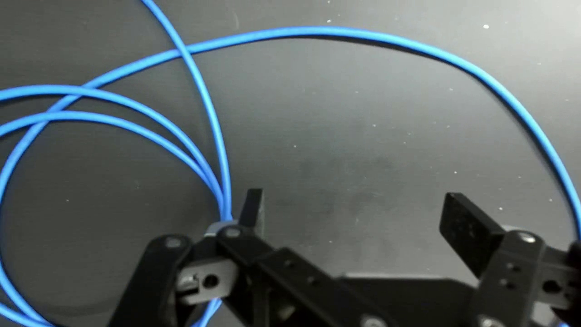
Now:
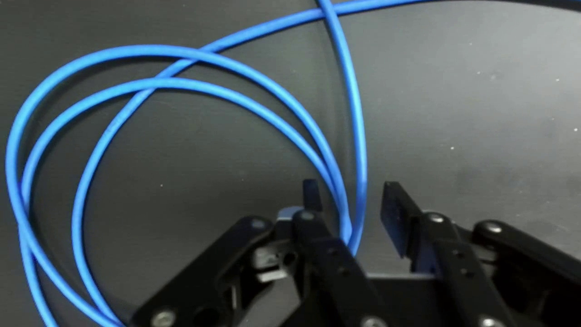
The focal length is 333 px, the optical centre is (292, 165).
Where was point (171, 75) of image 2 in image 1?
[61, 109]
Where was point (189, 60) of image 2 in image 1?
[75, 95]
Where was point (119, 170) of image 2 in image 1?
[26, 192]
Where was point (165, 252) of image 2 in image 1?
[80, 255]
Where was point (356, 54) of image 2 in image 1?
[212, 82]
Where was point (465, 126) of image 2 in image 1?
[301, 129]
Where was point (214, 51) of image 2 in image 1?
[95, 86]
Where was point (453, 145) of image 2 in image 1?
[295, 143]
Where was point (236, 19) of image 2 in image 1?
[110, 60]
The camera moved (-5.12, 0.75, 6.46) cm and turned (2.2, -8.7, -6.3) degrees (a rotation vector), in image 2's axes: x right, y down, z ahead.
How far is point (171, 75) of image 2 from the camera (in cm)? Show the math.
Same point in image 1: (61, 109)
Lens distortion: small
Corrected for the turn = (61, 109) rotated by (-2.2, 8.7, 6.3) degrees = (136, 106)
Parallax in x = 136 - 171 = -35 px
Pixels from centre = 136 - 292 = -156 px
Depth = (focal length * move right - pixels from centre * move ahead) / parallax = (333 * (-5.12) - (-156) * 6.46) / (-35) = (-1704.96 - (-1007.76)) / (-35) = -697.2 / (-35) = 19.9 cm
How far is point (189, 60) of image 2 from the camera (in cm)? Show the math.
Same point in image 1: (75, 95)
Lens distortion: small
Corrected for the turn = (75, 95) rotated by (-2.2, 8.7, 6.3) degrees = (150, 94)
Parallax in x = 150 - 189 = -39 px
Pixels from centre = 150 - 292 = -142 px
Depth = (focal length * move right - pixels from centre * move ahead) / parallax = (333 * (-5.12) - (-142) * 6.46) / (-39) = (-1704.96 - (-917.32)) / (-39) = -787.64 / (-39) = 20.2 cm
